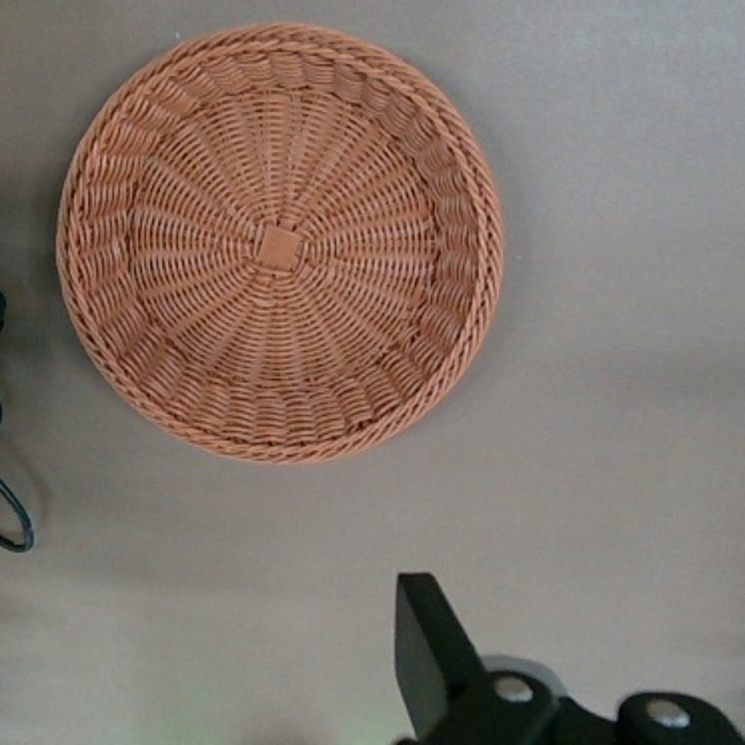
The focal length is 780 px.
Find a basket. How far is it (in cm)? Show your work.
Position in the image: (281, 247)
Edges: (57, 243), (501, 243)
Size in pixels = 501 - 57 = 444 px
Real size ≈ 29.1 cm
Distance = focal length · real size / size in pixels = 780 · 29.1 / 444 = 51.1 cm
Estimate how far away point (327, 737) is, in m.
0.693
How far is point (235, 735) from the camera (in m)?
0.699
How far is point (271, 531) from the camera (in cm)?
63.4
